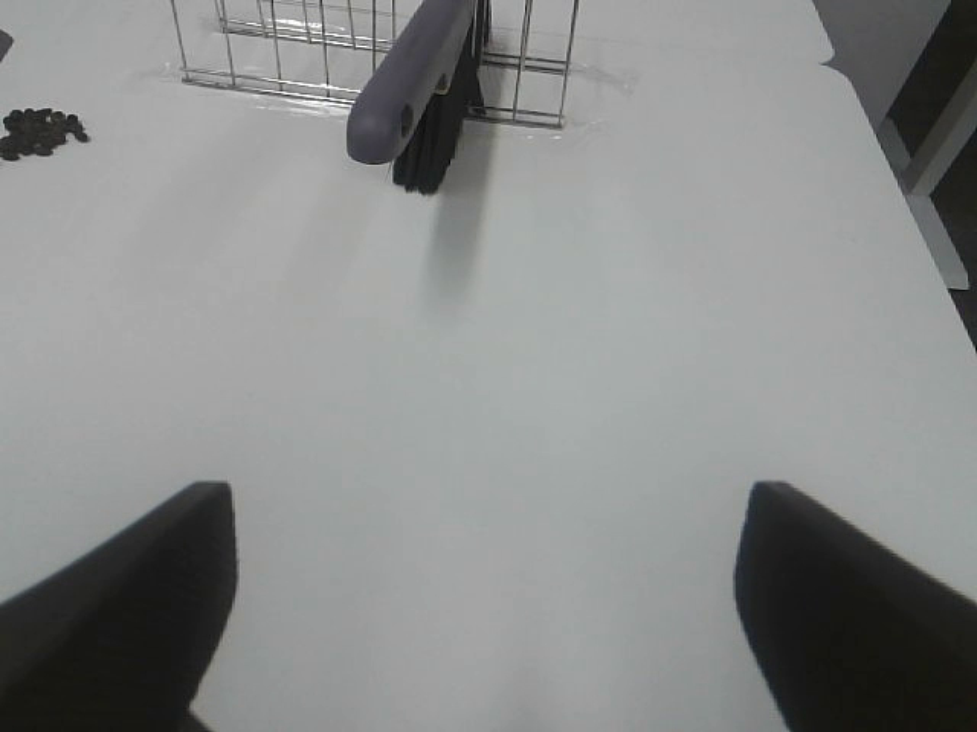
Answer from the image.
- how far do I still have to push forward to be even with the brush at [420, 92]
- 31.2 cm
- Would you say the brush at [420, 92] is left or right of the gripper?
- Left
